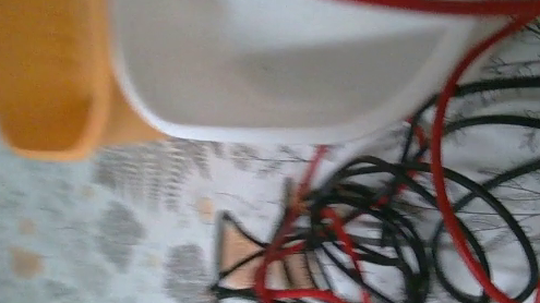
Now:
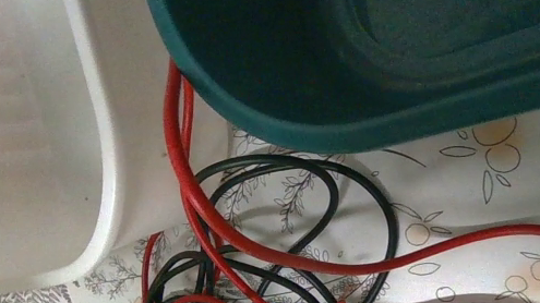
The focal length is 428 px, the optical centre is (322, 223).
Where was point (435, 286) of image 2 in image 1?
out of view
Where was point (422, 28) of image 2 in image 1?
out of view
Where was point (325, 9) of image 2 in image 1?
out of view
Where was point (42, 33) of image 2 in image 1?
out of view
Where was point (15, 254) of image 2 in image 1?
[201, 102]
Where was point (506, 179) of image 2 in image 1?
out of view
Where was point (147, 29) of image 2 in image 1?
out of view
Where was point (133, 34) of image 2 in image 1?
out of view
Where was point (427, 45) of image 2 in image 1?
out of view
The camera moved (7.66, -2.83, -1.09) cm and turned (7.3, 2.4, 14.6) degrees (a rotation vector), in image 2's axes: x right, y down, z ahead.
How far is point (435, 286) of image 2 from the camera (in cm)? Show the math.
Match in image 1: out of view, so can't triangulate
Depth by eye ≈ 14.7 cm
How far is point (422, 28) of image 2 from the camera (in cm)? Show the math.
Match in image 1: out of view, so can't triangulate
Depth by eye ≈ 12.7 cm
